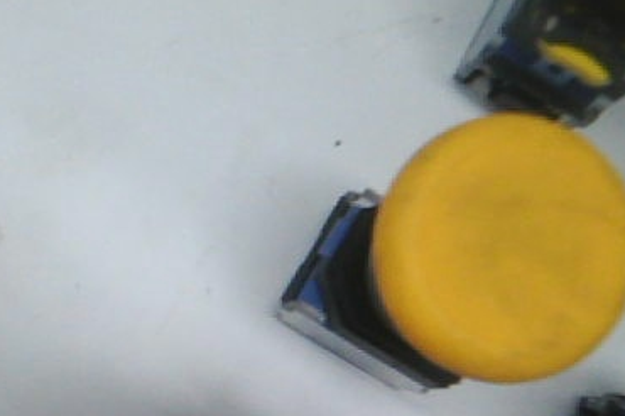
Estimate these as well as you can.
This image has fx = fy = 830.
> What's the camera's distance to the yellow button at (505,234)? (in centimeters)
~11.6 cm.
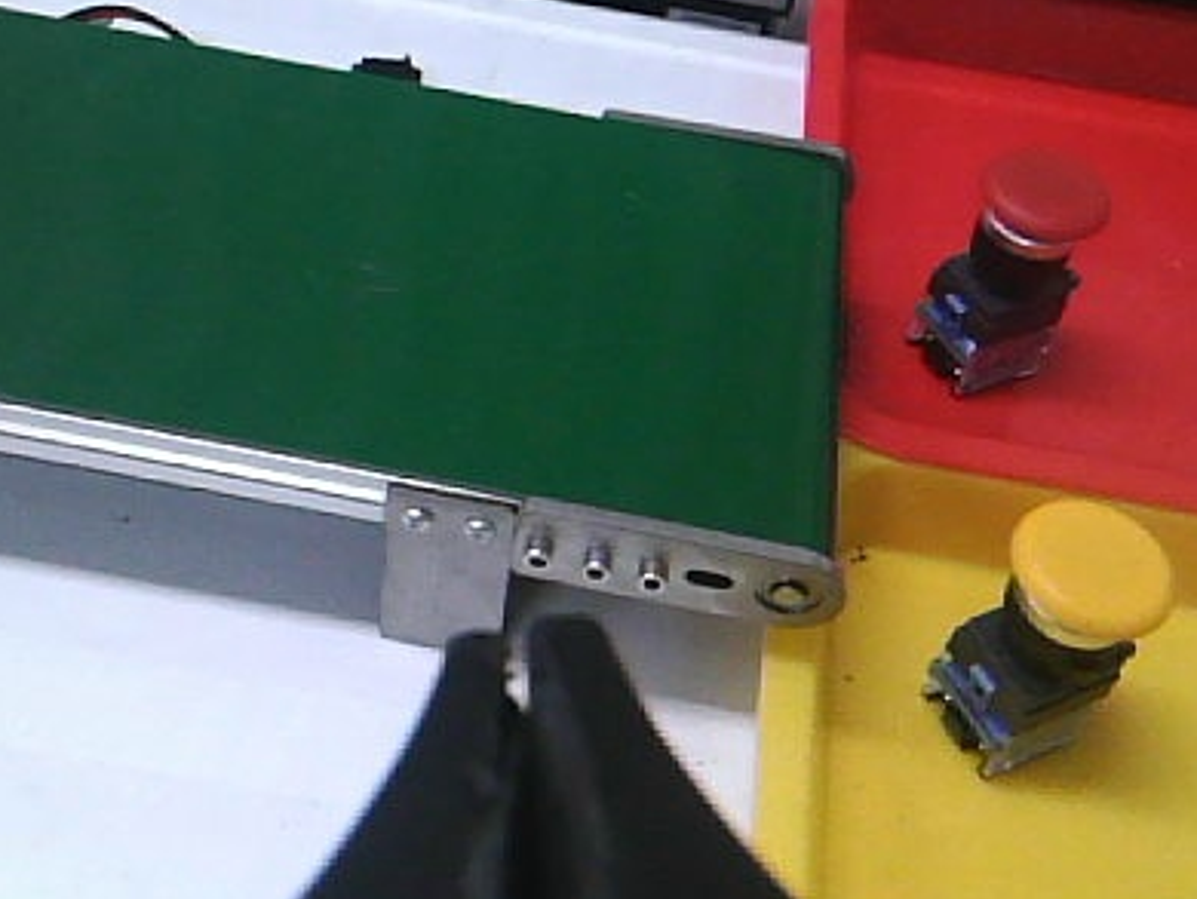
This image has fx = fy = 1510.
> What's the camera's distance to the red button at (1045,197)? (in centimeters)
~44.5 cm.
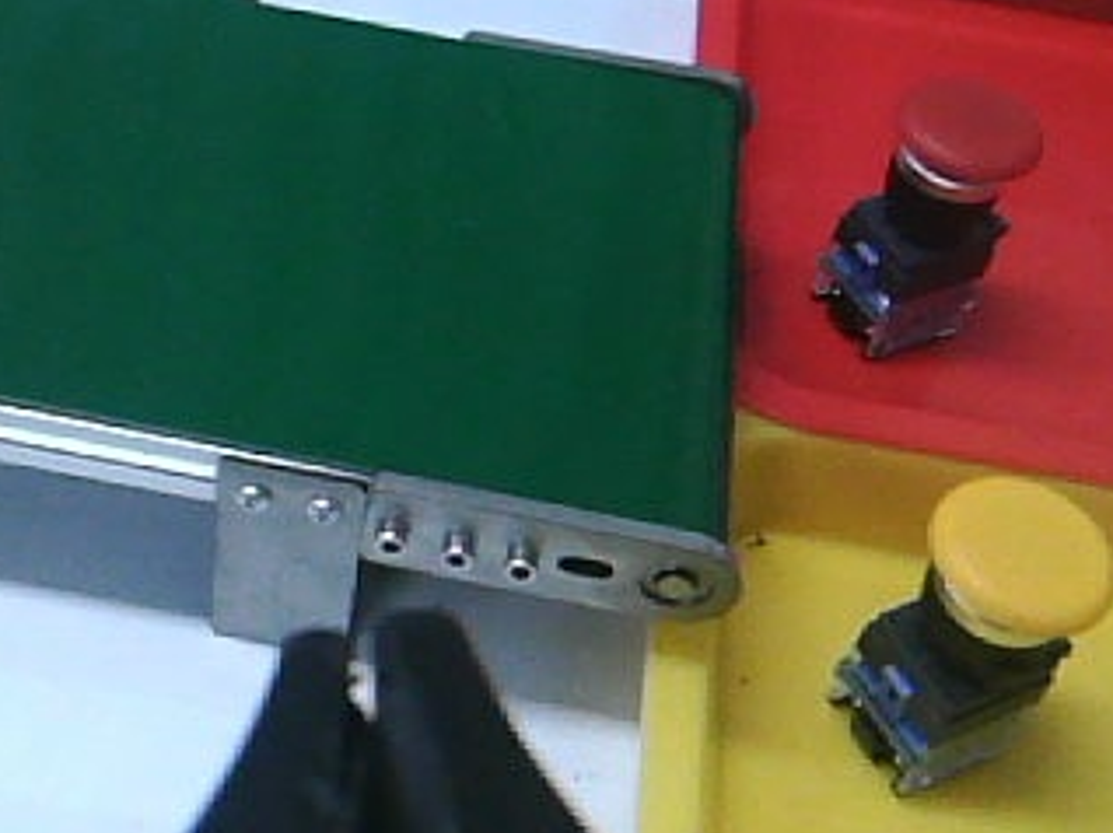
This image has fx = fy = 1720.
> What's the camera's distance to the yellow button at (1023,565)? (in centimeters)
~35.5 cm.
